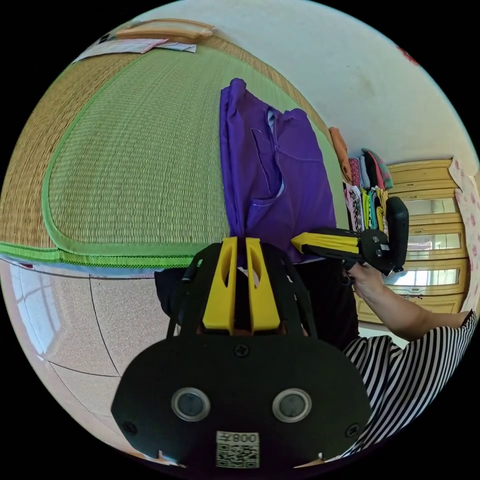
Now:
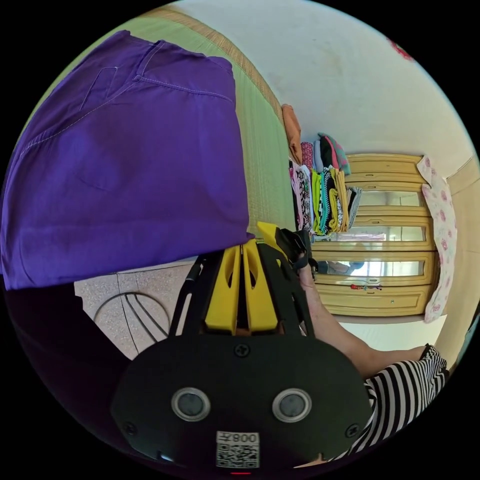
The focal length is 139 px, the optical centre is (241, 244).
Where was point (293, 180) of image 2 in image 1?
[347, 200]
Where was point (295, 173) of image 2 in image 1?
[349, 193]
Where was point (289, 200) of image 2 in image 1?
[344, 217]
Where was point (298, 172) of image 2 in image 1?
[351, 192]
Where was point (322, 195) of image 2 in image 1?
[371, 212]
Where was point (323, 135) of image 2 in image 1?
[366, 150]
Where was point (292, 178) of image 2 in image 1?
[346, 198]
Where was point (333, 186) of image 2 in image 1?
[379, 204]
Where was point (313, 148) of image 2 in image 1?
[359, 163]
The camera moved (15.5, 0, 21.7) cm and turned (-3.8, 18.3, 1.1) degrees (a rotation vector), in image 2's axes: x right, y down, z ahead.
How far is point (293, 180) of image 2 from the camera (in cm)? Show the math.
Match in image 1: (347, 200)
Lens distortion: too large to triangulate
Depth: about 76.2 cm
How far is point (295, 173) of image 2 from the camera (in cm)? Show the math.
Match in image 1: (349, 193)
Lens distortion: too large to triangulate
Depth: about 75.6 cm
